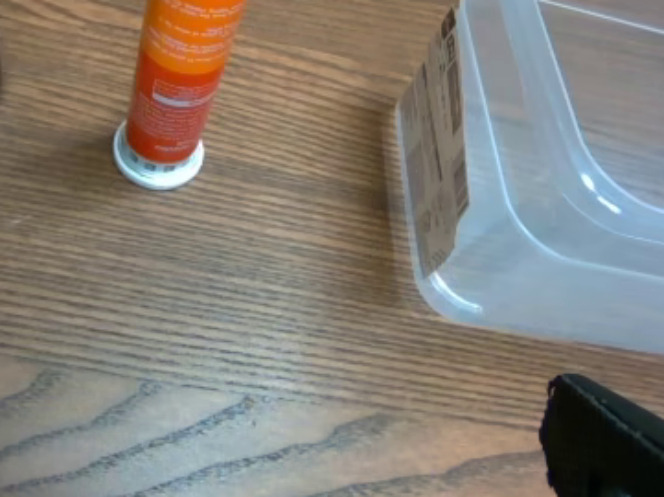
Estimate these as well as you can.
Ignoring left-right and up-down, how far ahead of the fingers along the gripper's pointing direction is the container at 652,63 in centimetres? 19.2 centimetres
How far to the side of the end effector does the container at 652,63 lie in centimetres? Right 17.8 centimetres
